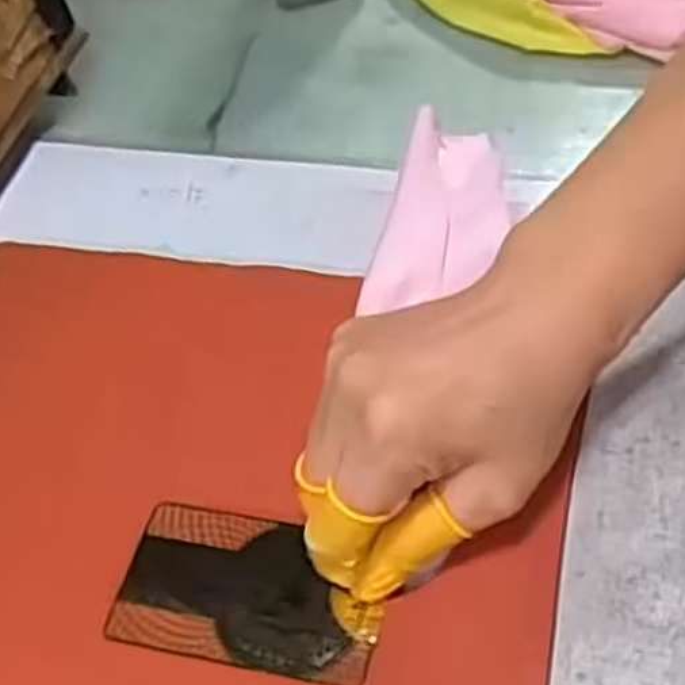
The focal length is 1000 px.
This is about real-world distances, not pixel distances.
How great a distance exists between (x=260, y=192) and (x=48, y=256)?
0.315 feet

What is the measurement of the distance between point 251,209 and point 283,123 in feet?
0.203

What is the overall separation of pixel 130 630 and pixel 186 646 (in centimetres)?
2.0

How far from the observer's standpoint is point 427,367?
0.283 meters

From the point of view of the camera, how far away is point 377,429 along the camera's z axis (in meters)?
0.279

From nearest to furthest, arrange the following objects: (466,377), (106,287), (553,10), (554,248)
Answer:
(466,377), (554,248), (106,287), (553,10)

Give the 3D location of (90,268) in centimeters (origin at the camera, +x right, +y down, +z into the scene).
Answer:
(-10.7, -3.2, 43.3)

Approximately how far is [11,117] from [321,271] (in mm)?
178

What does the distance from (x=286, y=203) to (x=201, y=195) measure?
0.042 m

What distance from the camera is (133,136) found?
0.491 m

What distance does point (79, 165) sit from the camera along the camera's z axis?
48.3cm

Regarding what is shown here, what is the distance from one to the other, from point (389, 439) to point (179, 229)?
0.205 metres

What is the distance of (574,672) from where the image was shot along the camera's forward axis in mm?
301

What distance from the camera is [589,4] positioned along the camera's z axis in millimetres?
466

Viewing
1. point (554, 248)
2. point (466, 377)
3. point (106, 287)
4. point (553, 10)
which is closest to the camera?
point (466, 377)

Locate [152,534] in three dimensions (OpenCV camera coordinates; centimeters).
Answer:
(-6.4, 6.4, 34.5)

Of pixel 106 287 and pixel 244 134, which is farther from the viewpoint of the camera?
pixel 244 134

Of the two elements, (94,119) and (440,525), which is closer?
(440,525)

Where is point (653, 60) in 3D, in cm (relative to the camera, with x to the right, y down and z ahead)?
(14.9, -13.6, 46.5)

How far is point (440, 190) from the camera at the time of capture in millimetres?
419

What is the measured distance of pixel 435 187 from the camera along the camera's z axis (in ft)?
1.380

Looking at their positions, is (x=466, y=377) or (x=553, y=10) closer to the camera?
(x=466, y=377)

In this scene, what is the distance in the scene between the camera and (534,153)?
1.438ft
